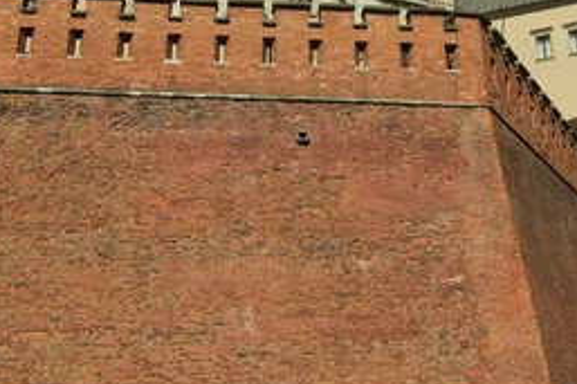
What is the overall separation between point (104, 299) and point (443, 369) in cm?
528

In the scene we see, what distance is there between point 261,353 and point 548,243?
20.8 feet

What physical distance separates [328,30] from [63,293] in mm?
6593

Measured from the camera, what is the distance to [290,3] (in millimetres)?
17765

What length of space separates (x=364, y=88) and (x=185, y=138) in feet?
10.9

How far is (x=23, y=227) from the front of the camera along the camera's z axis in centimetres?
1539

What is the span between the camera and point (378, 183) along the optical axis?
16.3 meters

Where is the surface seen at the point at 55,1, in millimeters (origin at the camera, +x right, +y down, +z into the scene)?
(-4061, -3361, 17220)

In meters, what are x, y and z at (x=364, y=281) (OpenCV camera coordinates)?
(1.24, 1.44, 15.46)

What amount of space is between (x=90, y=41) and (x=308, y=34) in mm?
3807

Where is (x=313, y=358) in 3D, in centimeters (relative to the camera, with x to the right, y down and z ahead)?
(40, 253, 1478)

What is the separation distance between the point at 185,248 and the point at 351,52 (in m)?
4.81

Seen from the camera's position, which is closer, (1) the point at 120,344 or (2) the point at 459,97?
(1) the point at 120,344

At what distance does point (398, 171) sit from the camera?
54.0 feet

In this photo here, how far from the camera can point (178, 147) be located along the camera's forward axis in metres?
16.2

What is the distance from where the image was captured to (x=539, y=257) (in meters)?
16.9

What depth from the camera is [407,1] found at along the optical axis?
113 ft

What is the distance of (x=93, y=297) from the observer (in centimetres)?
1495

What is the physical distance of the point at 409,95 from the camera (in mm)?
17205
